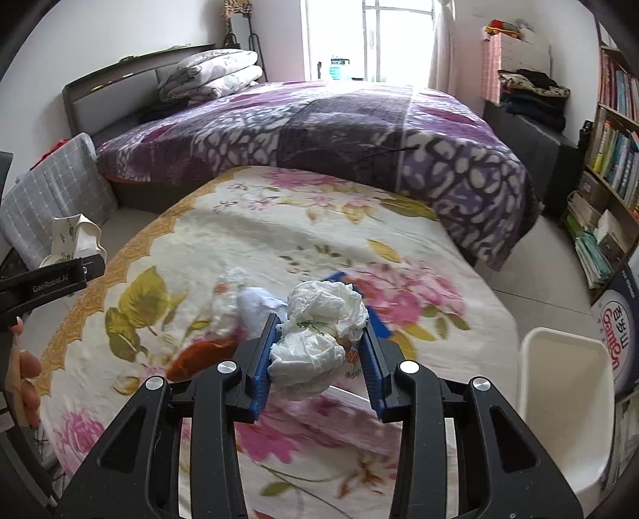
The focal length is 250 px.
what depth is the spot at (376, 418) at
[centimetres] 16.9 centimetres
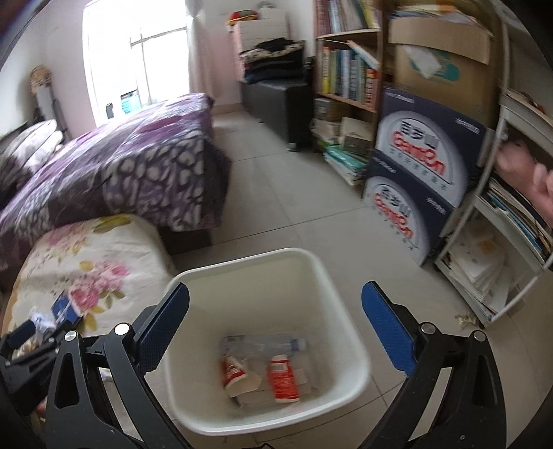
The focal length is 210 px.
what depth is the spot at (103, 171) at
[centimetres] 40.7 centimetres
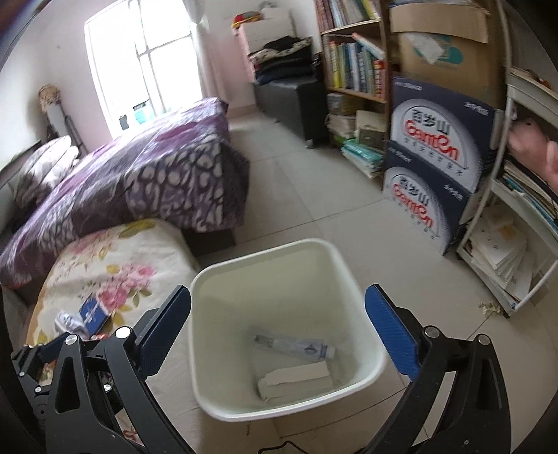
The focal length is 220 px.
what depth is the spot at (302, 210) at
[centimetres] 80.0 centimetres
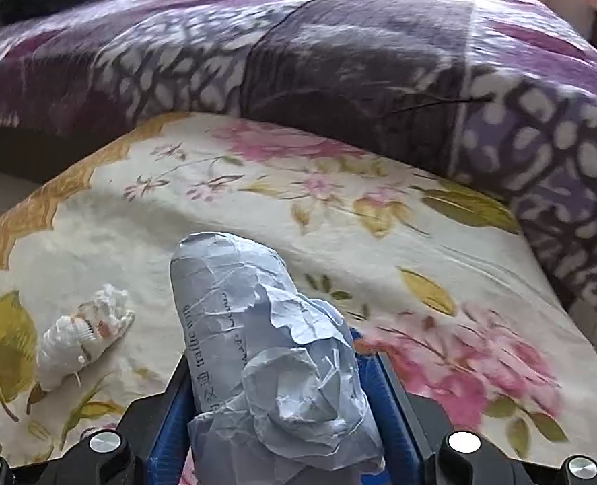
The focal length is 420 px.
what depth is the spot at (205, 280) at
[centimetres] 10.9 centimetres
